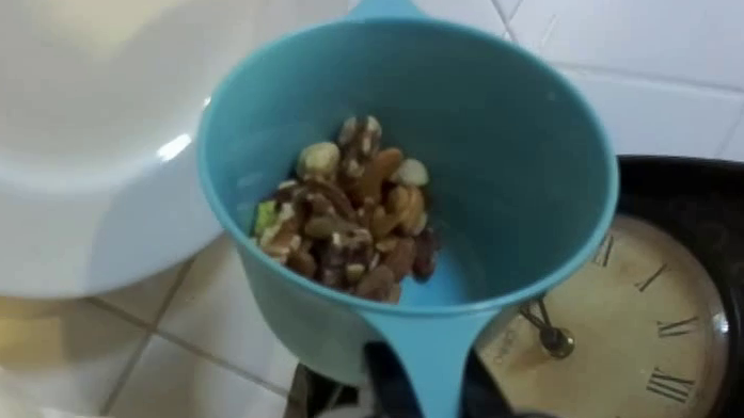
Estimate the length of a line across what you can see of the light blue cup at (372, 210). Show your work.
Physical span ≈ 9.4 cm
Opposite edges: (273, 332), (509, 43)
Span in pixels = √((509 − 273)² + (332 − 43)²) = 373 px
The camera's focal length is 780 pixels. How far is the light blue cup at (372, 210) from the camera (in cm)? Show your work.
Distance from the camera = focal length × physical span / span in pixels = 780 × 9.4 / 373 = 19.7 cm
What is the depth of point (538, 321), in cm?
33.0
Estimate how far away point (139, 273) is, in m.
0.273
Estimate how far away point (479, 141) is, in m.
0.216
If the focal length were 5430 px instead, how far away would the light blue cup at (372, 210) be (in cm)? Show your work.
Distance from the camera = focal length × physical span / span in pixels = 5430 × 9.4 / 373 = 136.8 cm
